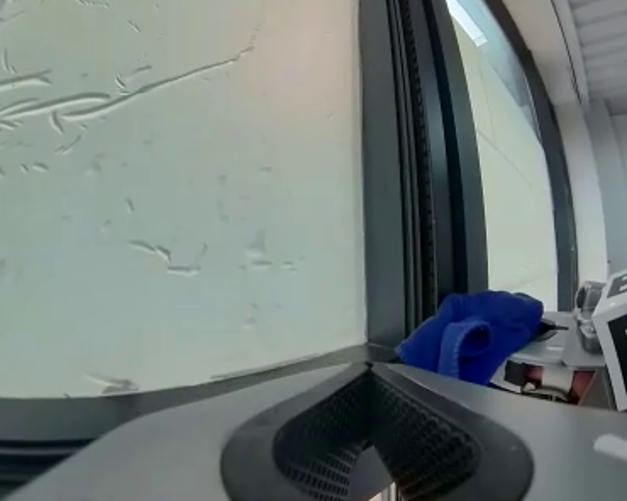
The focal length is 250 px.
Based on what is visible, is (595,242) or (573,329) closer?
(573,329)

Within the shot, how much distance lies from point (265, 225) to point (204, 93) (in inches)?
4.90

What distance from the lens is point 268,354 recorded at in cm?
21.6

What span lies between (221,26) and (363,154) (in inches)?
7.99

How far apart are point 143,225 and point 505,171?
85.3cm

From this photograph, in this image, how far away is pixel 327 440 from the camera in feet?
0.262

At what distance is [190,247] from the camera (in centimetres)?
18.9

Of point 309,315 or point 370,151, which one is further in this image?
point 370,151

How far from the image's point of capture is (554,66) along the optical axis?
3.987 ft

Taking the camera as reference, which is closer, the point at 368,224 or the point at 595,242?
the point at 368,224

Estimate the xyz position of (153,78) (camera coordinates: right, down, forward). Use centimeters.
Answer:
(-13.2, -13.3, 17.0)

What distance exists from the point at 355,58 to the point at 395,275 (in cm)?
28.7

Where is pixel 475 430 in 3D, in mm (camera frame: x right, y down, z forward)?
(42, 50, 52)

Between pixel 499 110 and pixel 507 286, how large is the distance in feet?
1.961

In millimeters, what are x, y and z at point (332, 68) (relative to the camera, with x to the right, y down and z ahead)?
(16, -218, 268)

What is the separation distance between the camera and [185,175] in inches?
7.38

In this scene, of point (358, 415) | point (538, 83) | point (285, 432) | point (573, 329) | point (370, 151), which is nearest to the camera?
point (285, 432)

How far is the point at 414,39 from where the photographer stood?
0.230m

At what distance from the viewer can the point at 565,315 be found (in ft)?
0.484

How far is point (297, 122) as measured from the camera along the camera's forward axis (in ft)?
0.791

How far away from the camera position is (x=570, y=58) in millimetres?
1071

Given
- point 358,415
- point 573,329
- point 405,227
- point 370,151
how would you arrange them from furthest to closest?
1. point 370,151
2. point 405,227
3. point 573,329
4. point 358,415

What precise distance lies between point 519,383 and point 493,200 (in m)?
0.546
